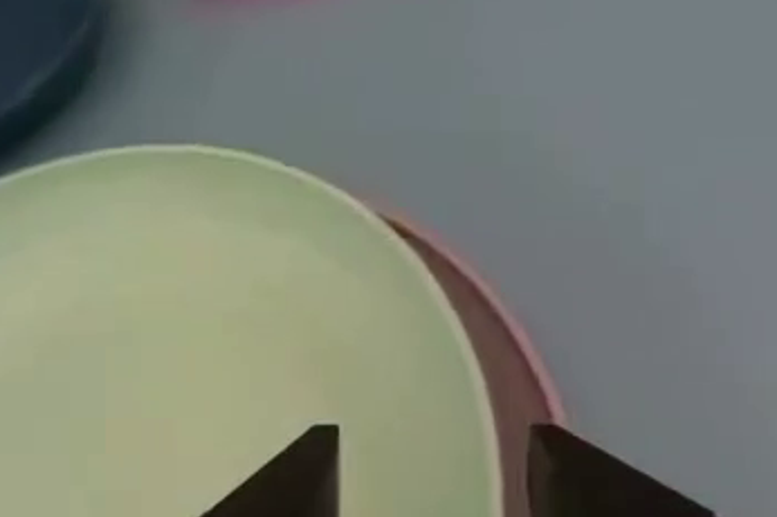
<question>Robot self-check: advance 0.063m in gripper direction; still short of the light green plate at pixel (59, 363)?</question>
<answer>yes</answer>
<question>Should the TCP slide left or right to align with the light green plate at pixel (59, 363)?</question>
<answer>Measured against the claw, the light green plate at pixel (59, 363) lies left.</answer>
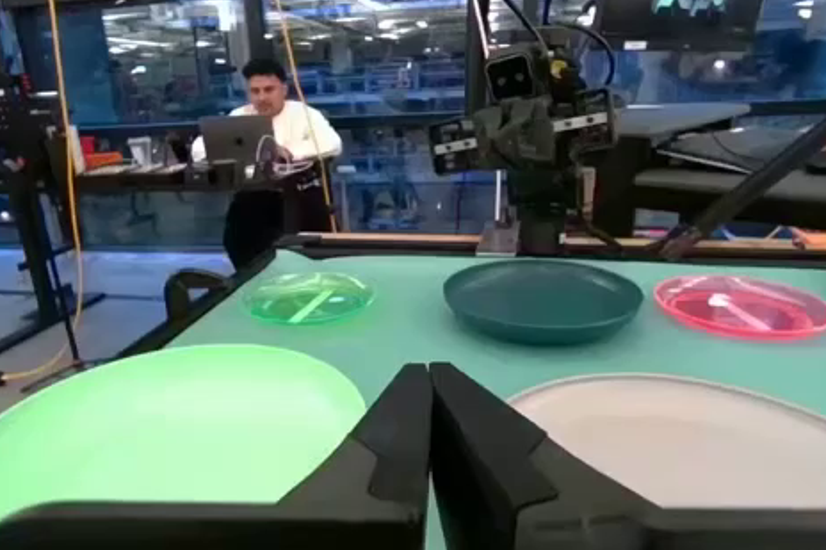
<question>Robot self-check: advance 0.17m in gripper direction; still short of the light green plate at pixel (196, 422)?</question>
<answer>yes</answer>
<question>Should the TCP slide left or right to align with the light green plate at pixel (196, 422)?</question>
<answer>Measured against the claw, the light green plate at pixel (196, 422) lies left.</answer>
